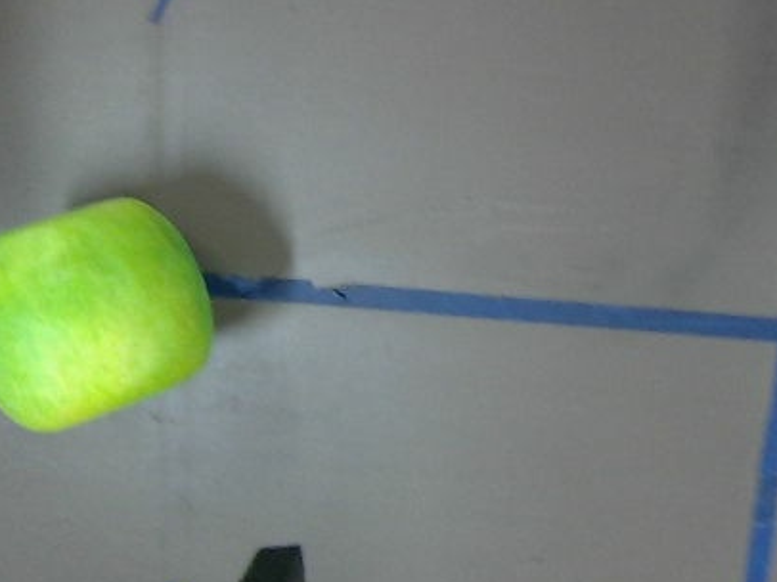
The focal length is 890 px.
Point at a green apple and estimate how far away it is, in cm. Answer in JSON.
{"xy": [83, 305], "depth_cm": 29.1}
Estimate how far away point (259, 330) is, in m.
0.36
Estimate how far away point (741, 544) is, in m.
0.37
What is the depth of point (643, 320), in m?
0.35
